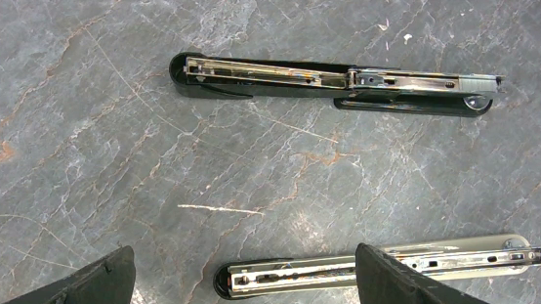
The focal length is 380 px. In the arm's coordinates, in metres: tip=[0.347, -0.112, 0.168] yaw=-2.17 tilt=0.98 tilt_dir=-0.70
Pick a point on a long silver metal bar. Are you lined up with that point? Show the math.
Long silver metal bar: pixel (502, 254)
Spot straight below the gripper: (216, 251)
Error right in the image ≈ 0.237 m
Error up in the image ≈ -0.005 m
Image right, in the arm's axes = (cos(yaw), sin(yaw)) = (cos(-2.17), sin(-2.17)) = (-0.564, -0.826)
Image up, in the arm's axes = (-sin(yaw), cos(yaw)) = (0.826, -0.564)
Move = error right × image right + error up × image up = 0.237 × (-0.564, -0.826) + (-0.005) × (0.826, -0.564) = (-0.138, -0.193) m
Goal = tip + move = (0.347, -0.112) + (-0.138, -0.193) = (0.209, -0.305) m
Length of the move = √((-0.138)² + (-0.193)²) = 0.237 m
Lined up (within 0.02 m)? 0.237 ≥ 0.02, so no
